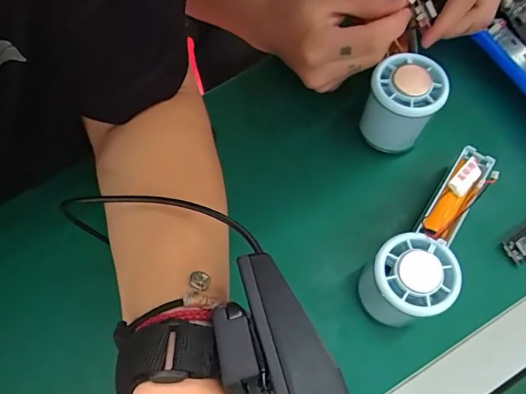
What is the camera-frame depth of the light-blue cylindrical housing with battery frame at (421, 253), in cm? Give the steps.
Opposite edges: (495, 162), (366, 314)
Actual size parallel to the image plane: about 15.4 cm
Apparent size = sqrt((495 - 366)^2 + (314 - 162)^2) = 199 px
Focal length: about 430 px
Distance from the camera = focal length * actual size / apparent size = 430 * 15.4 / 199 = 33.3 cm
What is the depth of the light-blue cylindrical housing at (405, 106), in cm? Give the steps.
Opposite edges: (431, 59), (366, 143)
Actual size parallel to the image plane: about 8.7 cm
Apparent size = sqrt((431 - 366)^2 + (143 - 59)^2) = 106 px
Distance from the camera = focal length * actual size / apparent size = 430 * 8.7 / 106 = 35.3 cm
